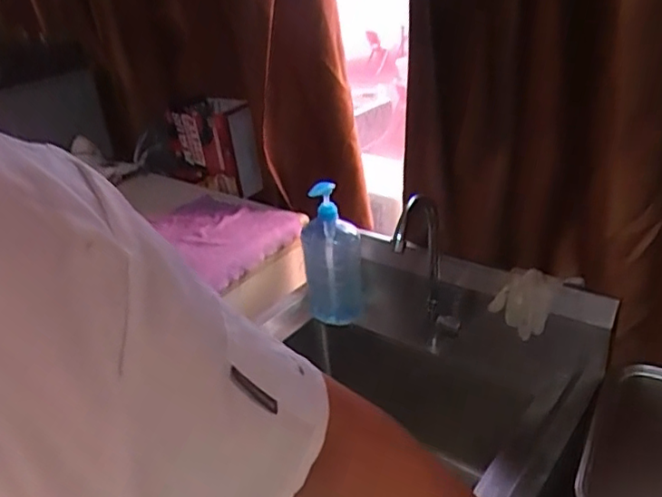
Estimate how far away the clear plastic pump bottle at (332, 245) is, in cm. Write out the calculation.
Opposite edges: (327, 181), (334, 325)
Actual size: about 27.8 cm
Size in the image = sqrt((334 - 327)^2 + (325 - 181)^2) = 144 px
Focal length: about 600 px
Distance = focal length * actual size / size in the image = 600 * 27.8 / 144 = 115.8 cm
